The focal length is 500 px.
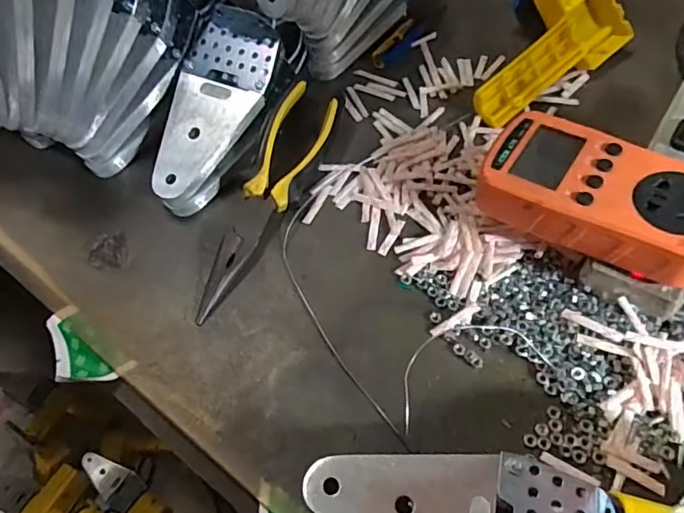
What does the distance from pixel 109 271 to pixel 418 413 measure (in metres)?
0.223

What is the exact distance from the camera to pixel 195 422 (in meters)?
0.285

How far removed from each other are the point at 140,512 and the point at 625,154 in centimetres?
95.2

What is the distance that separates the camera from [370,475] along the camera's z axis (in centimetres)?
24.8

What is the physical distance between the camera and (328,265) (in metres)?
0.335

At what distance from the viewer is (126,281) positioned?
13.14 inches

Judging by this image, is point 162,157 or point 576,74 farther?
point 576,74

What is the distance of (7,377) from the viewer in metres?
1.100

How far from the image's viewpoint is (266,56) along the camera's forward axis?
0.358 metres

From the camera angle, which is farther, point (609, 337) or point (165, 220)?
point (165, 220)

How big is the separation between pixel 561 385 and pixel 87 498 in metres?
0.946

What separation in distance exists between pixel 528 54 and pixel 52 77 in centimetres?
33.1

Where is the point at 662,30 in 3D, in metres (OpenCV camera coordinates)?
(0.262, -0.184, 0.425)

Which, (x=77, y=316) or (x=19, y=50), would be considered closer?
(x=19, y=50)

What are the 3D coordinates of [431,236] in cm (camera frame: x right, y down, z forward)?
(5.9, -1.3, 33.6)

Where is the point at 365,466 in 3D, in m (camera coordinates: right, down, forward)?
(0.012, 0.106, 0.250)

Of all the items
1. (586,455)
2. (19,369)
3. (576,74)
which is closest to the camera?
(586,455)

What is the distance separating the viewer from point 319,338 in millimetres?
309

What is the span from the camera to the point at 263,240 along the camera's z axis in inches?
13.37

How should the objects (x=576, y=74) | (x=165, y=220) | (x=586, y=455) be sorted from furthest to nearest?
1. (x=576, y=74)
2. (x=165, y=220)
3. (x=586, y=455)

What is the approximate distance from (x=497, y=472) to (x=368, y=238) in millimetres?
163

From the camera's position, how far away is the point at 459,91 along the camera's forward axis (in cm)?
40.6

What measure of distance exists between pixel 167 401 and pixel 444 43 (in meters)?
0.353
